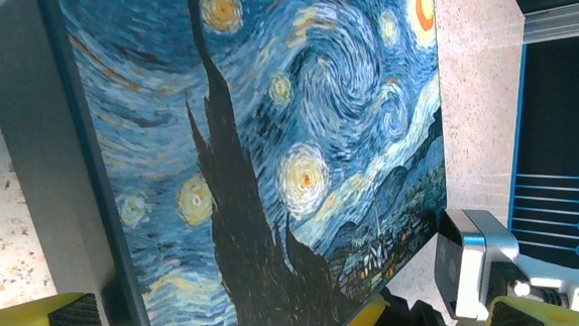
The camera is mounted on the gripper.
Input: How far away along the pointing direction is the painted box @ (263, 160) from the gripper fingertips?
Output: Approximately 33 millimeters.
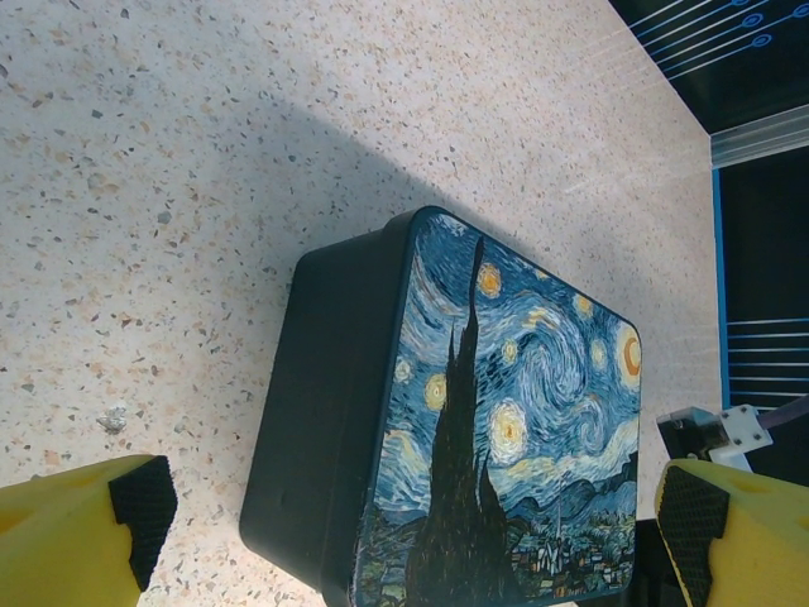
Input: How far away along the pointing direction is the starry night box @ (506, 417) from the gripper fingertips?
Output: Approximately 72 millimeters.
